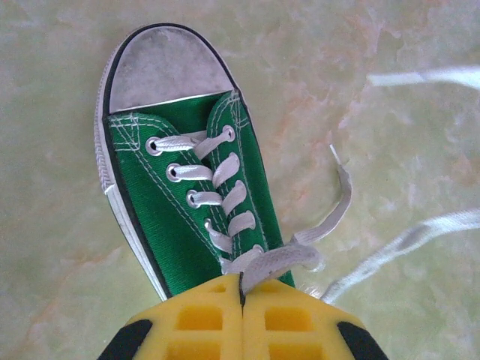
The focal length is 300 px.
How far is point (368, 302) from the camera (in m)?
0.218
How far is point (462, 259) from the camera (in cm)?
26.3
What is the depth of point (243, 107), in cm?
17.6
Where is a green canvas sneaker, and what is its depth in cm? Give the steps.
Location: (184, 180)
Opposite edges: (118, 222), (253, 131)
Apparent size = √((253 − 118)² + (222 − 131)²) = 163 px
Actual size ≈ 9.1 cm
Distance = focal length × actual size ÷ apparent size = 300 × 9.1 ÷ 163 = 16.7 cm
